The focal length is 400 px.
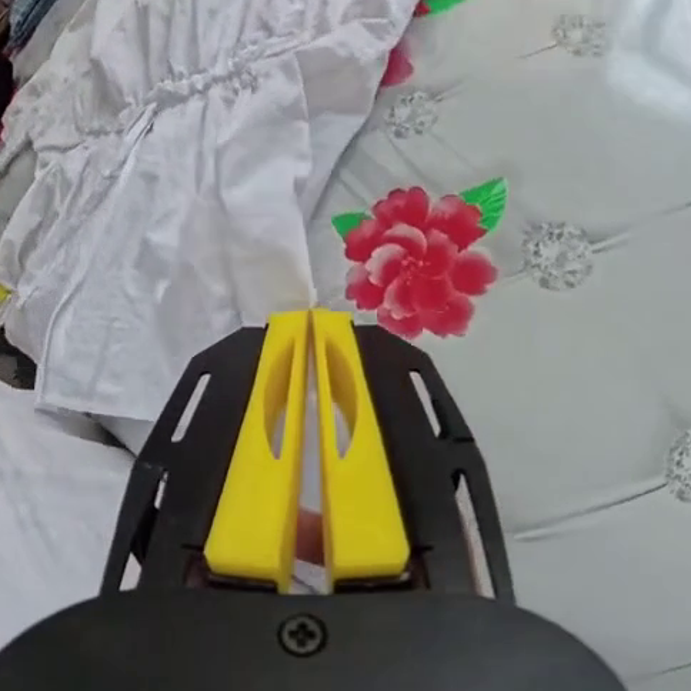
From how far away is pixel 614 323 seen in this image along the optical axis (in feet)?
0.635

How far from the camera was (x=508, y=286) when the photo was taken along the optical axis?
0.218 metres

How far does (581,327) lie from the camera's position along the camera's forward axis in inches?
7.90

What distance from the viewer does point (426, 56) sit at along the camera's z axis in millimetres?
244

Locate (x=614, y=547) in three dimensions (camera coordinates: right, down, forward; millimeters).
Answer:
(150, 109, 179)

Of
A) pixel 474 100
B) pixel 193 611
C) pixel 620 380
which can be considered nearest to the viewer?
pixel 193 611

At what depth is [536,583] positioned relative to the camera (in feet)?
0.631

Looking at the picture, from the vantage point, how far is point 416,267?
23.9cm

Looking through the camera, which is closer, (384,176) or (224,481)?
(224,481)

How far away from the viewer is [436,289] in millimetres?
234

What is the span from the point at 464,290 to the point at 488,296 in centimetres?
1.4

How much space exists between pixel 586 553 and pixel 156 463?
0.224 meters

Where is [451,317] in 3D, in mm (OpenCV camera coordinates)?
(62, -16, 229)

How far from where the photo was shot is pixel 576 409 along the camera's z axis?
198 mm

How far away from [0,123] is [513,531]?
1.158 metres

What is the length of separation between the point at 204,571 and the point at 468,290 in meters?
0.204

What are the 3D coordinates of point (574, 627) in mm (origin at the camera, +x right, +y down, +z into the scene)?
(137, 160, 180)

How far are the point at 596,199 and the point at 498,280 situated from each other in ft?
0.251

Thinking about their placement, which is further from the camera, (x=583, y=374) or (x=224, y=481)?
(x=583, y=374)

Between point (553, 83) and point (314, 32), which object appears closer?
point (553, 83)

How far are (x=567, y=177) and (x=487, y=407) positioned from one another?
14.1 cm

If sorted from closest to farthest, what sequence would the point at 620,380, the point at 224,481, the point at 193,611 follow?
1. the point at 193,611
2. the point at 224,481
3. the point at 620,380

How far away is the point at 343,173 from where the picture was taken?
26.4cm
